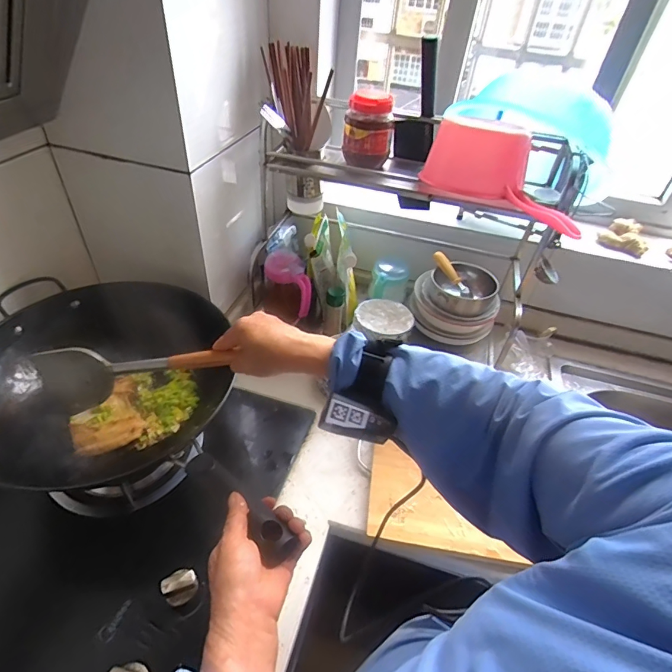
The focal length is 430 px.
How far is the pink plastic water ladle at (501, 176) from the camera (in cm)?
64.4
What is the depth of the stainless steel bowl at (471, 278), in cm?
86.4
